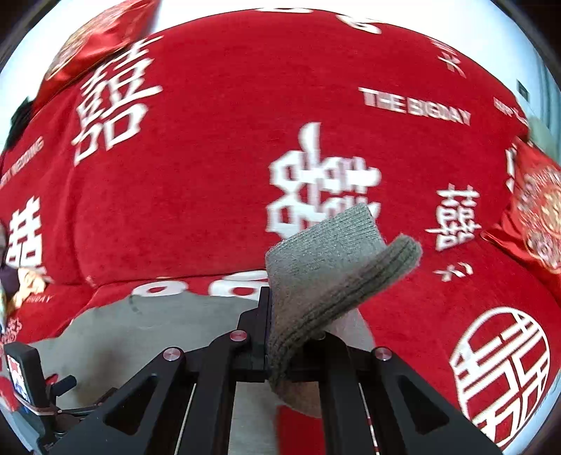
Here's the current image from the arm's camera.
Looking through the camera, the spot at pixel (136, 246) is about 34.2 cm away.
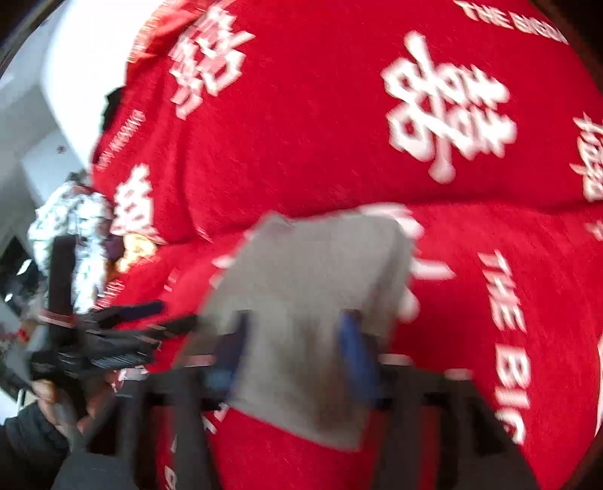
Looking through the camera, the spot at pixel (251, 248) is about 31.2 cm away.
